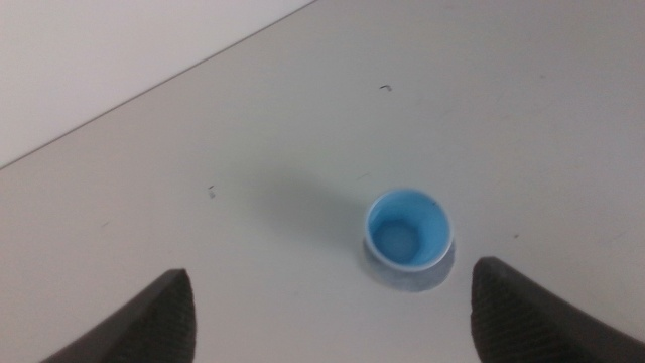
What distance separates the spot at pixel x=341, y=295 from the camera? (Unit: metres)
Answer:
0.439
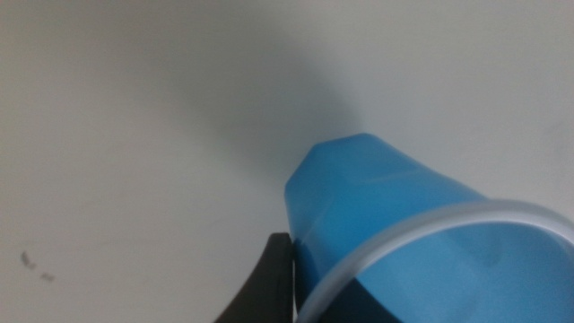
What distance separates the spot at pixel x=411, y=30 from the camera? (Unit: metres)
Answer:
0.147
